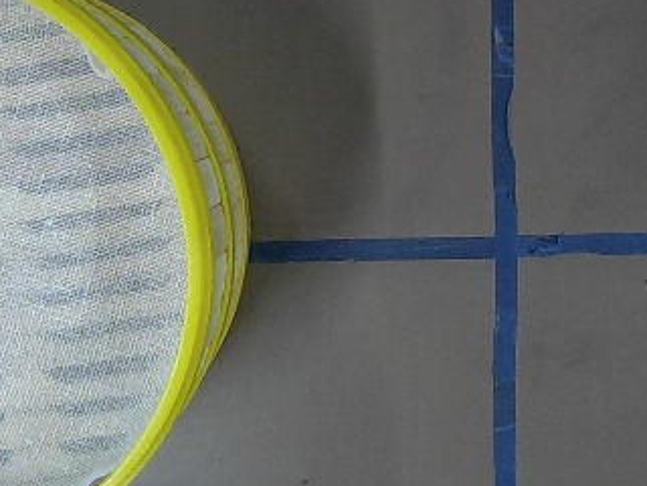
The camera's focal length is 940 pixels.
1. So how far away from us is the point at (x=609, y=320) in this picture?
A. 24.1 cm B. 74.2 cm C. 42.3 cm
C
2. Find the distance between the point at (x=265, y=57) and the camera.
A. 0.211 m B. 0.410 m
B
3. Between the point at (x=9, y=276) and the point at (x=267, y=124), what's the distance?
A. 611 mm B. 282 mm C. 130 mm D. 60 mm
C
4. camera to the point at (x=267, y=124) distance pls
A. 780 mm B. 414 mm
B
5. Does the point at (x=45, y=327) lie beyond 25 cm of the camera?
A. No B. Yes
B
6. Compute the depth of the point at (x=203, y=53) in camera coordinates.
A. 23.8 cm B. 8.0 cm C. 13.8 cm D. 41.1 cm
D
